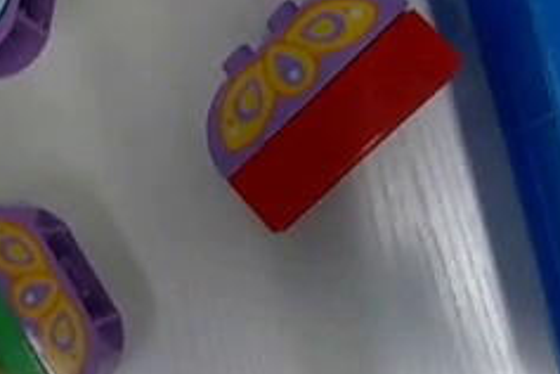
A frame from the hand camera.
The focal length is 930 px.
the red lego seen at (350, 62) length estimate = 6.1 cm.
the red lego seen at (350, 62) - width = 3.9 cm.
the red lego seen at (350, 62) z distance from camera = 23.5 cm.
